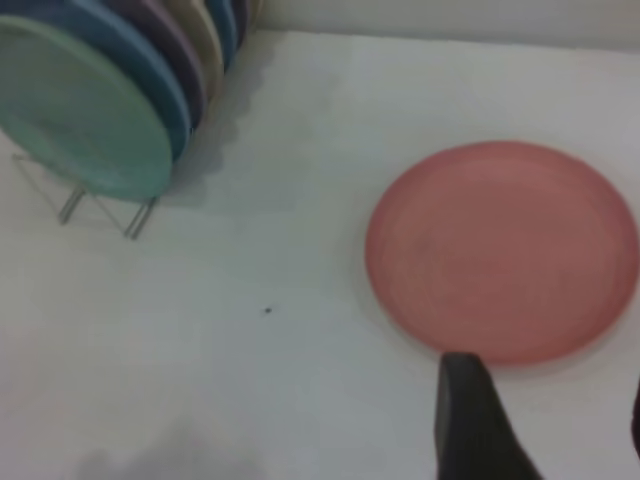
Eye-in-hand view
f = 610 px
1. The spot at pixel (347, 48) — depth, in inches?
The depth is 25.8 inches.
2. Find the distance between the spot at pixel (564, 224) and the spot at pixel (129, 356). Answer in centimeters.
~36.8 centimeters
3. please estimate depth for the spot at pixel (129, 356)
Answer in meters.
Close to 0.508 meters.
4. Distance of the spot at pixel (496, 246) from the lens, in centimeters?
Around 48.7 centimeters.
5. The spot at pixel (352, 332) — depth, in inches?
About 18.7 inches from the camera.
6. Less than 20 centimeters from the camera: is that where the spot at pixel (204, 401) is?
No.
